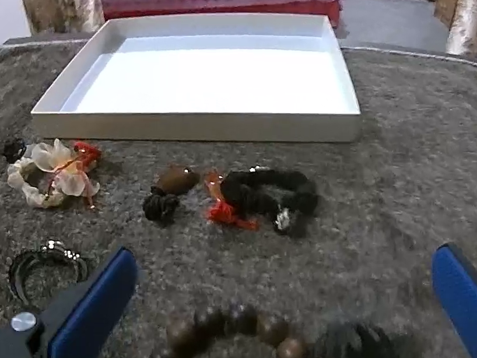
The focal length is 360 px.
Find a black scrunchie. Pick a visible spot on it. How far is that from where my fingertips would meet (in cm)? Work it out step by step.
Where the fingertips would meet: at (285, 240), depth: about 12.9 cm
Black scrunchie: at (240, 188), depth: about 27.0 cm
Ahead = object depth - fingertip depth = 27.0 - 12.9 = 14.1 cm
Right of the fingertips: about -3.3 cm
Down from the fingertips: about 0.0 cm
Straight-line distance = sqrt(ahead^2 + right^2 + down^2) = sqrt(14.1^2 + (-3.3)^2 + 0.0^2) = 14.5 cm
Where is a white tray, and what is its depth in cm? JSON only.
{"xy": [246, 77], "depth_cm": 42.0}
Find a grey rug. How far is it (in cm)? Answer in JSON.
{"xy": [463, 154], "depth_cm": 33.3}
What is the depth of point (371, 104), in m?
0.393
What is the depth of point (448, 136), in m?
0.355
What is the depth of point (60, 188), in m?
0.258
